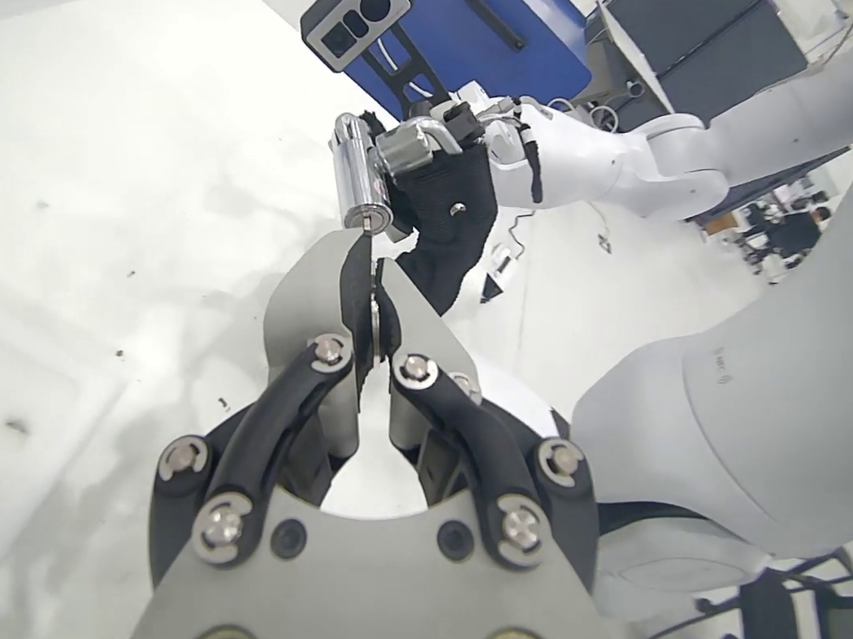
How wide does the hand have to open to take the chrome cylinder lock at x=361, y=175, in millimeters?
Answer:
17
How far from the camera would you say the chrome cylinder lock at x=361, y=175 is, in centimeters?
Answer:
14.9
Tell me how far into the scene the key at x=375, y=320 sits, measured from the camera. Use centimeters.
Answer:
11.9
